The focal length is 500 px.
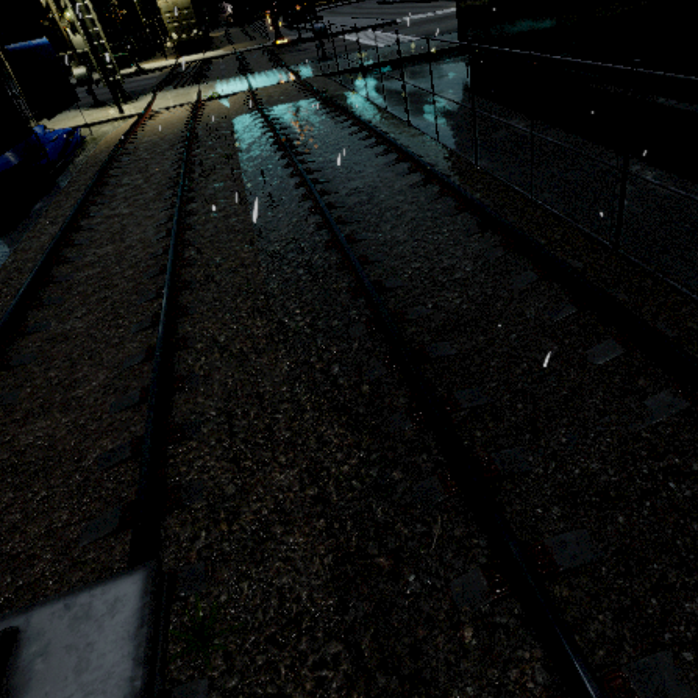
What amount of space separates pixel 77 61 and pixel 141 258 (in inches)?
847

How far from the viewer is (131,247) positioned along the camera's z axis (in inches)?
349

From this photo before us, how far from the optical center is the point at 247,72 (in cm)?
2687

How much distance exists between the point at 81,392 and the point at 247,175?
724cm

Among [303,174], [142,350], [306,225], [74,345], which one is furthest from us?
[303,174]

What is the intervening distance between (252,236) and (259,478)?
528 centimetres

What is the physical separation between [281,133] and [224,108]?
730 centimetres

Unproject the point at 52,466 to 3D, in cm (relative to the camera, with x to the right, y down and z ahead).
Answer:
(-263, 102, 487)

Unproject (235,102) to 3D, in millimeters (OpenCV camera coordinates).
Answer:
(-4448, -9838, 19891)

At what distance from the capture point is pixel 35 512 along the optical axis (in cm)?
445

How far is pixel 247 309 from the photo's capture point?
21.4 feet

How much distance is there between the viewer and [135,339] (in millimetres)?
6356

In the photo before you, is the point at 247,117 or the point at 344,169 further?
the point at 247,117

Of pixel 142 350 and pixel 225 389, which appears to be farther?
pixel 142 350

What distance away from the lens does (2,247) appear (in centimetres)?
1065

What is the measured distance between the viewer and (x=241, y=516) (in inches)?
157

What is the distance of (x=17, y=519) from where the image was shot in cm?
445

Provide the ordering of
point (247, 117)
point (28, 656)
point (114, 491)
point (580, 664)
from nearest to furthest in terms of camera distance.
point (28, 656) < point (580, 664) < point (114, 491) < point (247, 117)

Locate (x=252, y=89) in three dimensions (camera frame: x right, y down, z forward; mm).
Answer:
(-3959, -10836, 20761)

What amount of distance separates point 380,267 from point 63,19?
24.2m

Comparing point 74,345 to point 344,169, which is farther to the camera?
point 344,169

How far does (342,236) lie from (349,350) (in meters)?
2.37

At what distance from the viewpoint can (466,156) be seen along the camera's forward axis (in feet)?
31.5
